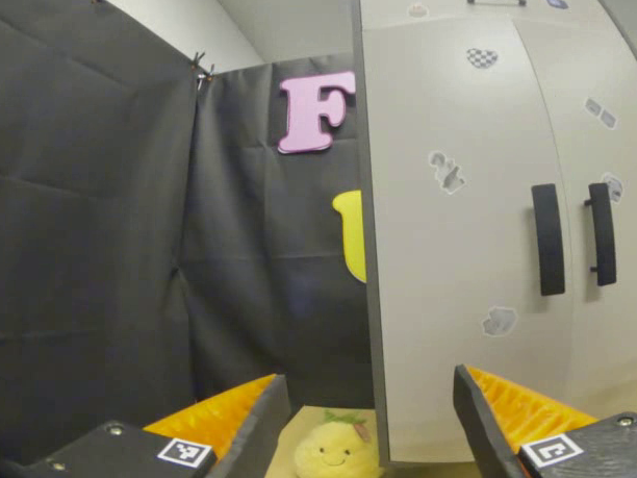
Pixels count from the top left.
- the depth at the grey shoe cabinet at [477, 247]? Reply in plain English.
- The grey shoe cabinet at [477, 247] appears at a camera distance of 37.6 cm.
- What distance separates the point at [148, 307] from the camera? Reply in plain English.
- The point at [148, 307] has a depth from the camera of 87.1 cm.
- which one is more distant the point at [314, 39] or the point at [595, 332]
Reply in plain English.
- Of the point at [314, 39] and the point at [595, 332], the more distant from the viewpoint is the point at [314, 39].
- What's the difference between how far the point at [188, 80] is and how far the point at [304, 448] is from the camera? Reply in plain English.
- Subtracting the depth of the point at [304, 448] from that of the point at [188, 80] gives 58.8 cm.
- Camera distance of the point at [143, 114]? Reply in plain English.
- The distance from the camera to the point at [143, 114] is 90.9 cm.
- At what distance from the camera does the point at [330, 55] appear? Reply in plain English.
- The z-distance from the camera to the point at [330, 55] is 108.9 cm.
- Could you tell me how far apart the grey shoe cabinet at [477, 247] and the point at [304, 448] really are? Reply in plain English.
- The direct distance between the grey shoe cabinet at [477, 247] and the point at [304, 448] works out to 54.5 cm.
